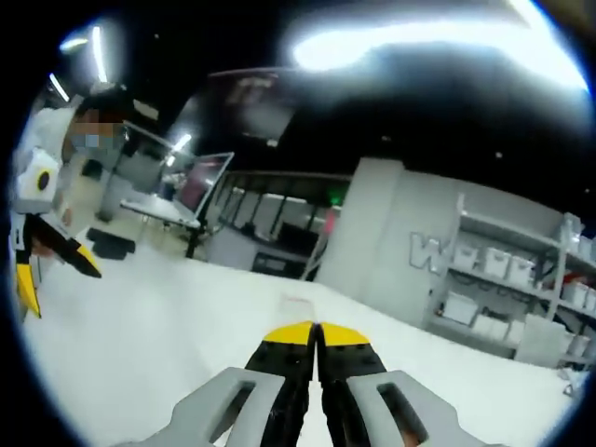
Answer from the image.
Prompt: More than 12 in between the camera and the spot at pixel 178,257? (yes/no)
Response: Yes

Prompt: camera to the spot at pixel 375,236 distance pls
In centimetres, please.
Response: About 264.6 cm

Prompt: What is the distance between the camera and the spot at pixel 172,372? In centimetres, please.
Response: About 14.3 cm

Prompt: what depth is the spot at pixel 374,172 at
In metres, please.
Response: About 2.904 m

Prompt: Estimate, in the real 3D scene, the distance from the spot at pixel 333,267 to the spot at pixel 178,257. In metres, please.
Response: About 2.443 m

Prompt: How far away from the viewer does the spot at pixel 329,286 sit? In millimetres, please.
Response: About 2770 mm

